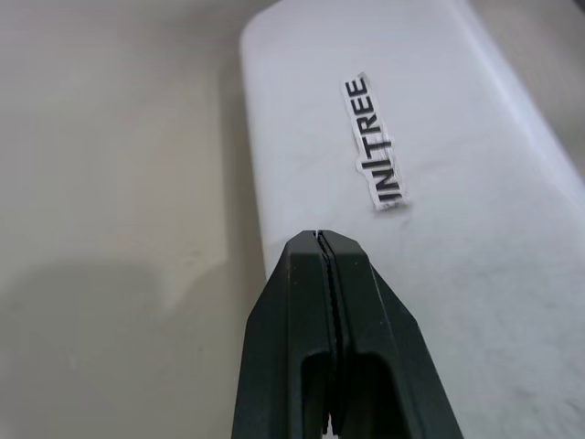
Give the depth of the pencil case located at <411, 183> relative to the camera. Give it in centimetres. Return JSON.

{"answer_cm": 10.2}

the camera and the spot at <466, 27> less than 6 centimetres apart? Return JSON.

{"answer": false}

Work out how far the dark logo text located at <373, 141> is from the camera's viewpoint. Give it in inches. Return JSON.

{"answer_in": 4.4}

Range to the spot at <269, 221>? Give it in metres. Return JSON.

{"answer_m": 0.124}

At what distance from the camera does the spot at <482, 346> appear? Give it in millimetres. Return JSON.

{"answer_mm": 82}

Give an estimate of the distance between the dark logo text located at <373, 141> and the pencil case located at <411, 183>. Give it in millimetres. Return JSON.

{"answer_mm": 19}

